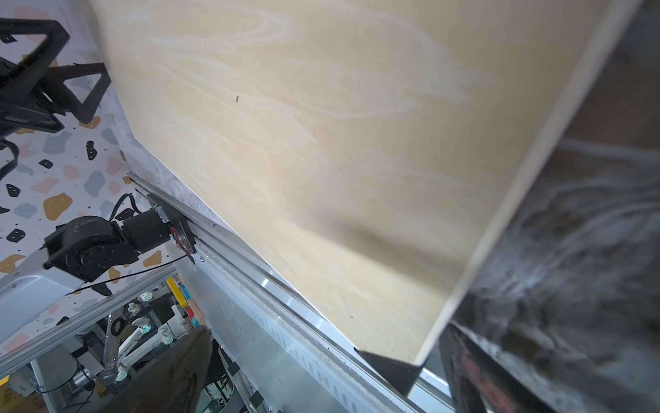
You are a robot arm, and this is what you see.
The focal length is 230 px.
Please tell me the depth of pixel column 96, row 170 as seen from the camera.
Roughly 0.581 m
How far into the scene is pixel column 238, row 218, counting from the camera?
Roughly 0.193 m
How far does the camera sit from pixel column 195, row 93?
Roughly 0.157 m
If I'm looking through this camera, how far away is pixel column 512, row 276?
Roughly 0.079 m
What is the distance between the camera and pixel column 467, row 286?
Roughly 0.087 m
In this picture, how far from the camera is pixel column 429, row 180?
Roughly 0.078 m
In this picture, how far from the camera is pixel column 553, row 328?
Roughly 0.077 m
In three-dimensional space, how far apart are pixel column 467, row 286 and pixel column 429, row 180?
Roughly 0.042 m
